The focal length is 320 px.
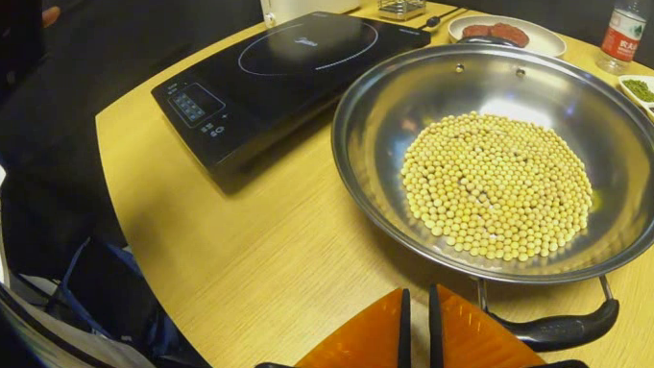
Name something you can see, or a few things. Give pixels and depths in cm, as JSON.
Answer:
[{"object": "bottle", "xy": [623, 24], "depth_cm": 24.2}, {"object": "black induction cooktop", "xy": [285, 67], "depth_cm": 33.3}, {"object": "wide steel pot", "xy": [565, 101], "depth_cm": 22.8}]

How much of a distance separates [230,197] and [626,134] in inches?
14.47

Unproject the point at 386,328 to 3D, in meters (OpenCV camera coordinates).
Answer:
(0.020, 0.066, 0.110)

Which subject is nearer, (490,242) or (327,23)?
(490,242)

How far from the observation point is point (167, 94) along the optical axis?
1.155ft

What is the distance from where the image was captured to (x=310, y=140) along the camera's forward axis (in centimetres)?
30.9

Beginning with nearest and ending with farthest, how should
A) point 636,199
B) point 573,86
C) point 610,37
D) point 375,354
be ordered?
point 375,354 < point 636,199 < point 573,86 < point 610,37

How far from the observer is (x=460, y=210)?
214 millimetres

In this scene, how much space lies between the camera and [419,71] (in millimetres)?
267

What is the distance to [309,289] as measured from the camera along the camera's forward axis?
20.6 cm

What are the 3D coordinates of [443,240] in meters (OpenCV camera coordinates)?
(0.080, 0.047, 0.203)

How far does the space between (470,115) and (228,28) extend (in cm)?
105.6

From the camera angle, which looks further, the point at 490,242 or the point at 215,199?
the point at 215,199

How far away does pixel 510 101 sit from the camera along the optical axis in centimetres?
26.4

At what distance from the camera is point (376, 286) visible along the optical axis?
19.9cm

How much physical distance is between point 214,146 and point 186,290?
0.452 feet

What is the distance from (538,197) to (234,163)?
25.4 cm

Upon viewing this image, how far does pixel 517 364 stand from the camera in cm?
7.1
